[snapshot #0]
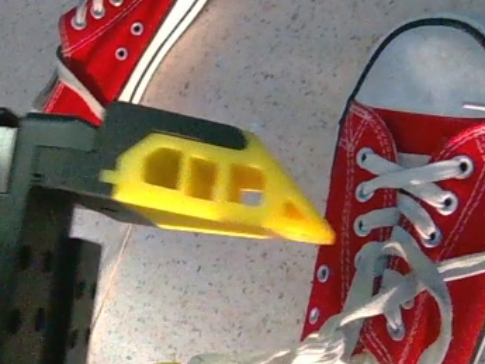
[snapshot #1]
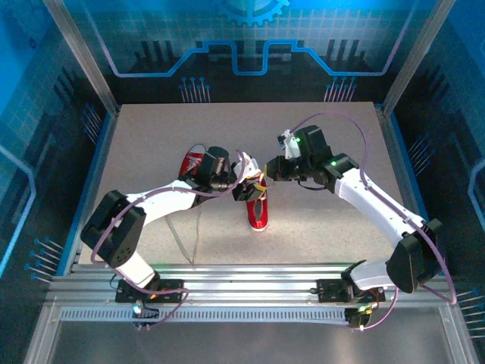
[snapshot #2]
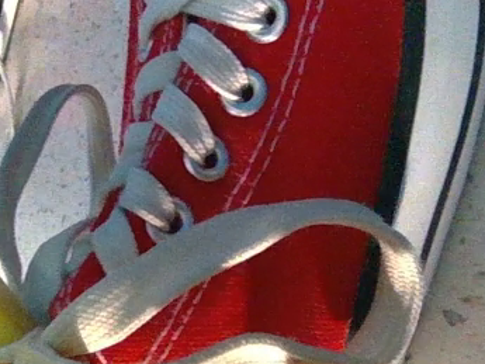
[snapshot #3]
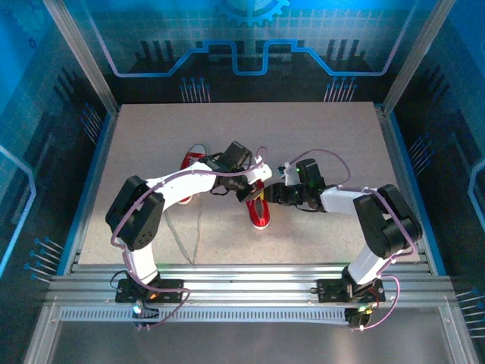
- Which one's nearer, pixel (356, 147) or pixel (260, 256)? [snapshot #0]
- pixel (356, 147)
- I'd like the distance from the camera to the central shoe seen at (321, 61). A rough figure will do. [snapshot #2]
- roughly 11 cm
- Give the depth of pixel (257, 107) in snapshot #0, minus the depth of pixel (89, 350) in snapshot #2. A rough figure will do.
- 26 cm
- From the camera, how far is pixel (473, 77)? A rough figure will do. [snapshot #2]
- roughly 11 cm
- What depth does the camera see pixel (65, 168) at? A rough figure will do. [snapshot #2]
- roughly 24 cm
